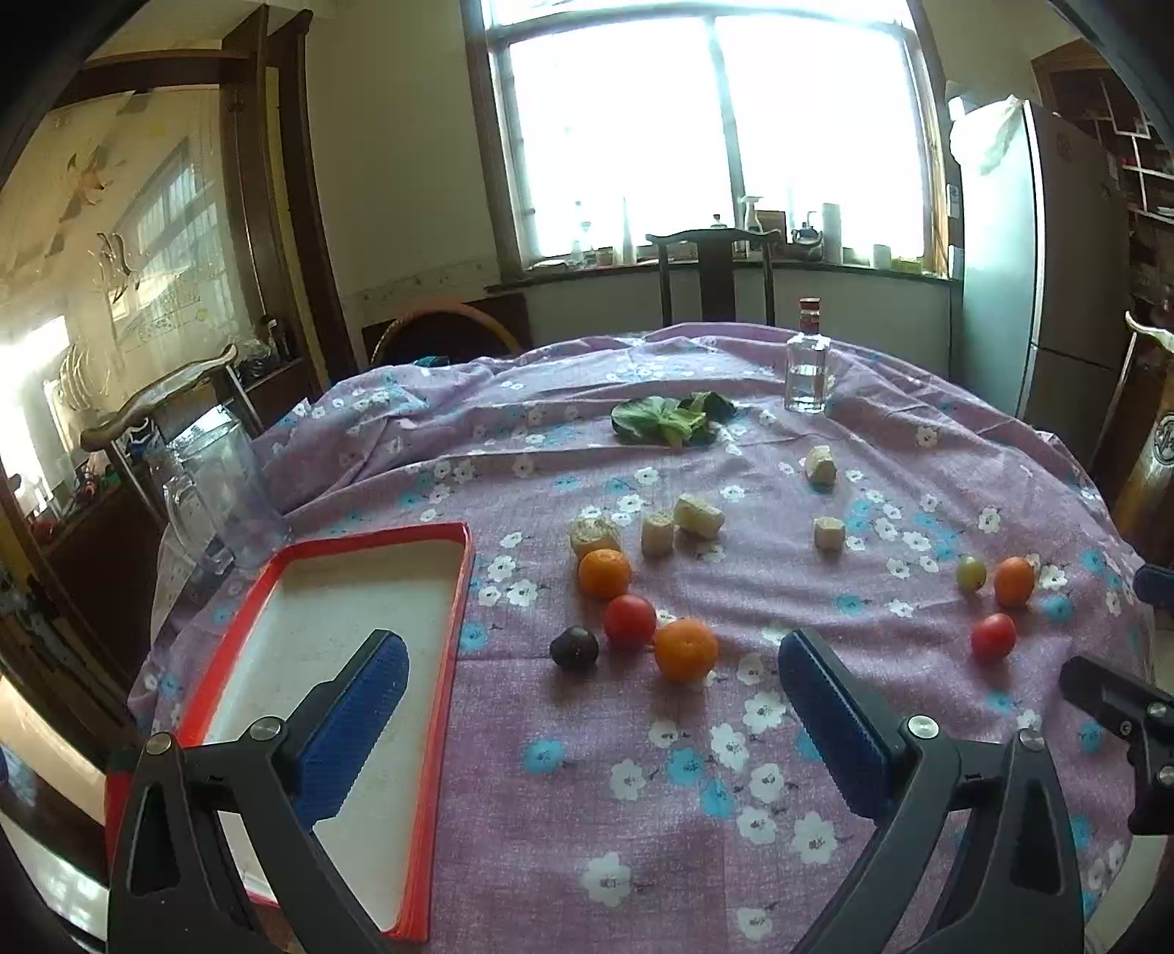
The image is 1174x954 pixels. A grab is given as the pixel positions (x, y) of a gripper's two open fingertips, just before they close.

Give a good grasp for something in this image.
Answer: [[567, 697], [587, 619]]

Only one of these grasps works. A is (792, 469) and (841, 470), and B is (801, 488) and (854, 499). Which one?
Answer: A

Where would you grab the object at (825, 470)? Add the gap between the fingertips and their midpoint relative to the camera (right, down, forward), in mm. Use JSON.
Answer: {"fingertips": [[794, 466], [845, 476]], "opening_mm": 51, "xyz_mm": [213, -29, 390]}

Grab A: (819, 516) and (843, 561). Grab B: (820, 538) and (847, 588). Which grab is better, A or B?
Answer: A

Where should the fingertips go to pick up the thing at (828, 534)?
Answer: [[814, 514], [844, 565]]

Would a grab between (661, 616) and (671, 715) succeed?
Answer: No

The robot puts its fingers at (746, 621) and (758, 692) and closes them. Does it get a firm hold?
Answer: No

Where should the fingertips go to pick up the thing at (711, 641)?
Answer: [[640, 674], [732, 662]]

